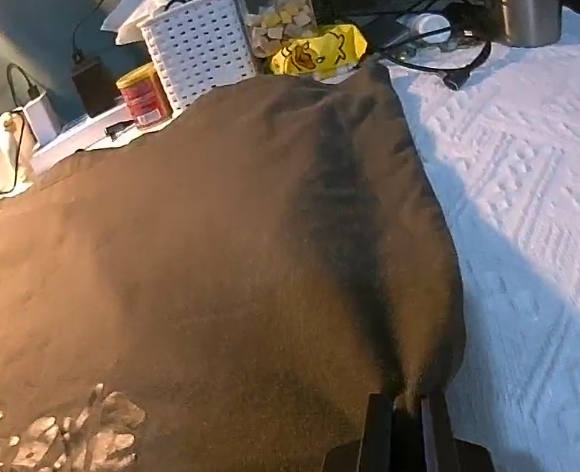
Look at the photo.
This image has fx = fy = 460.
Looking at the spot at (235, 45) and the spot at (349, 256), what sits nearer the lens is the spot at (349, 256).
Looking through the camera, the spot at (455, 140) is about 264 millimetres away.
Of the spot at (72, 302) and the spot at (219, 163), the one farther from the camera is the spot at (219, 163).
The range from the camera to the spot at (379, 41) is 414 millimetres.
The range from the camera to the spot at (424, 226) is 186 millimetres.
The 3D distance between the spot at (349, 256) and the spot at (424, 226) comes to 36 millimetres.
